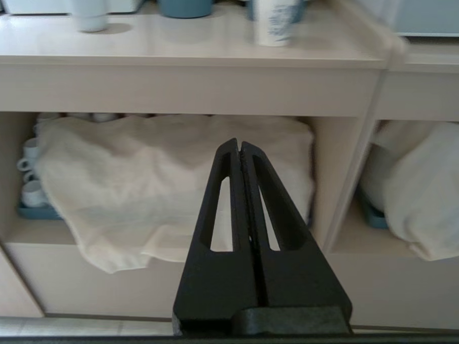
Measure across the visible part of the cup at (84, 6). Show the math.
Actual size ≈ 7.0 cm
Edges: (67, 8), (107, 5)
Apparent size = √((107 − 67)² + (8 − 5)²) = 40 px
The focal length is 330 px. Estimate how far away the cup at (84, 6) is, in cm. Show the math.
Distance from the camera = focal length × actual size ÷ apparent size = 330 × 7.0 ÷ 40 = 57.8 cm
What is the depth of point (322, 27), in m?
0.64
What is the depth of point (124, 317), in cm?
106.2
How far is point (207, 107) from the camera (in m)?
0.57
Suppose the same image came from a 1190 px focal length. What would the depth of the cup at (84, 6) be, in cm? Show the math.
Distance from the camera = focal length × actual size ÷ apparent size = 1190 × 7.0 ÷ 40 = 208.2 cm
